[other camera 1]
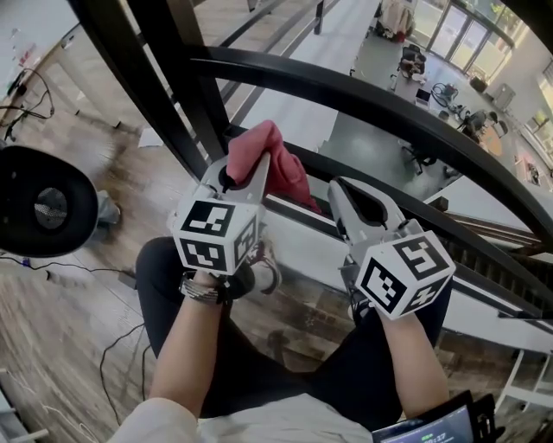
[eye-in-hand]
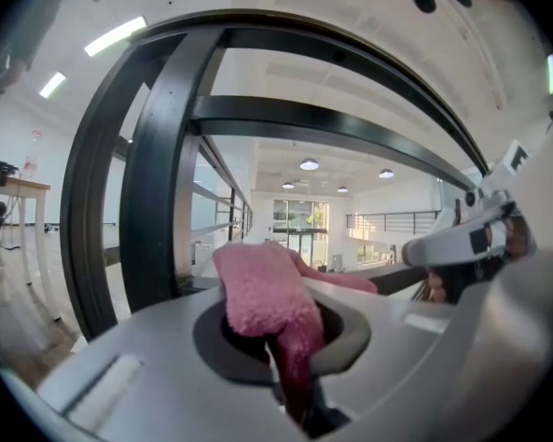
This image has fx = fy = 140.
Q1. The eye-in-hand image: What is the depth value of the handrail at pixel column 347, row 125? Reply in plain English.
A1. Close to 0.12 meters.

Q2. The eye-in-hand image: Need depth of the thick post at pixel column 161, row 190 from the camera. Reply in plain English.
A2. That's 0.09 meters.

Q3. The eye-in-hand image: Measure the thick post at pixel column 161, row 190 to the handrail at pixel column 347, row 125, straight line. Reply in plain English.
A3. About 0.19 meters.

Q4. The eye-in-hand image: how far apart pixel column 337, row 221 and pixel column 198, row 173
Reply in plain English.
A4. About 6.47 meters, straight-line.

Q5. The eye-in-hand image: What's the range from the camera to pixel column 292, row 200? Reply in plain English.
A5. Roughly 6.92 meters from the viewpoint.

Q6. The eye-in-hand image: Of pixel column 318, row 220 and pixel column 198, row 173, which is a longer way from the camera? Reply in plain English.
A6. My answer is pixel column 318, row 220.

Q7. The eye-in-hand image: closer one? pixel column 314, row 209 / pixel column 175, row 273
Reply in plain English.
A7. Pixel column 175, row 273, by the look of it.

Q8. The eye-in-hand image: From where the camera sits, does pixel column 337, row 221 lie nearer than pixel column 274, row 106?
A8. No

